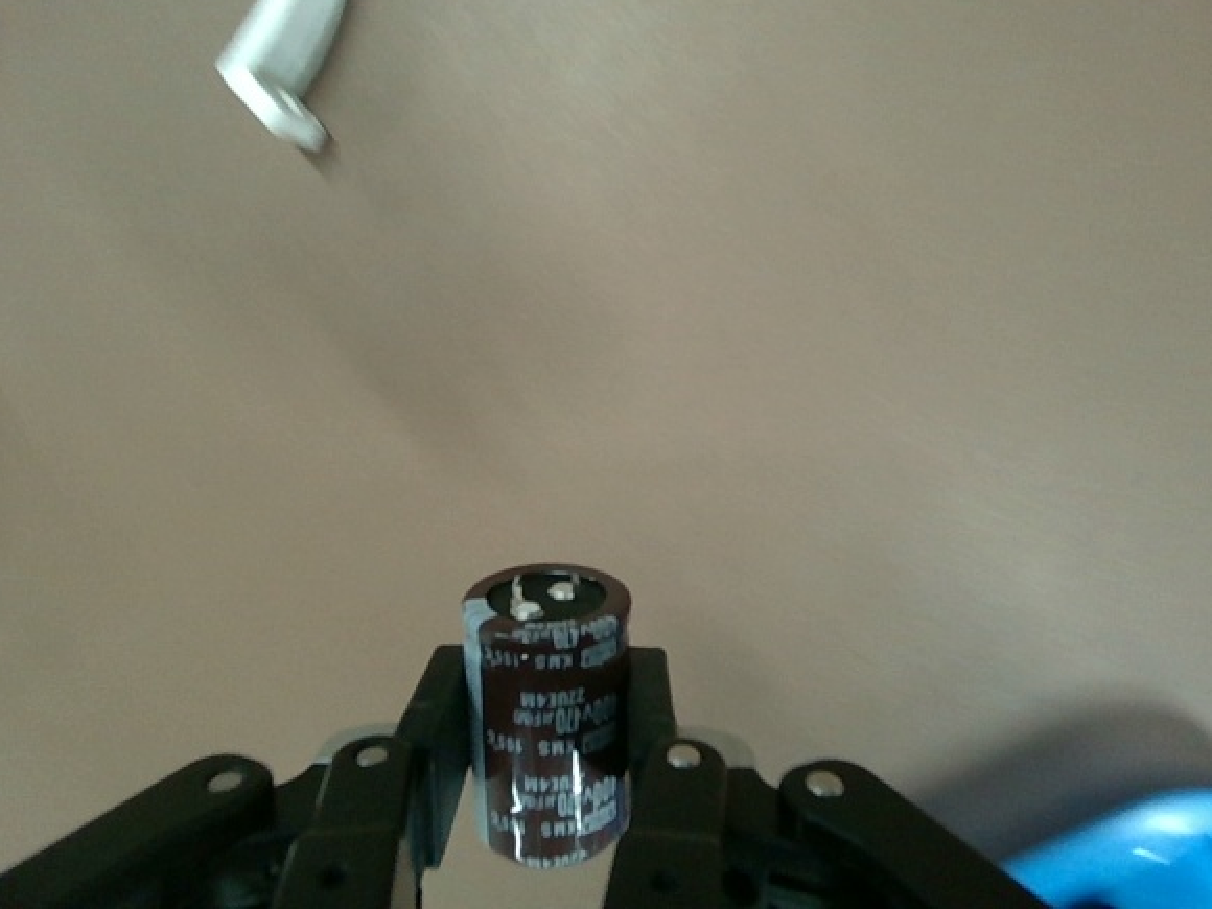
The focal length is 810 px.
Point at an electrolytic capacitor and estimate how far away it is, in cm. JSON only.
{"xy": [546, 711], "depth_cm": 14.0}
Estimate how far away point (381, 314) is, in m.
0.277
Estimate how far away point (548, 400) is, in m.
0.274
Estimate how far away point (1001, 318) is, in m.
0.251
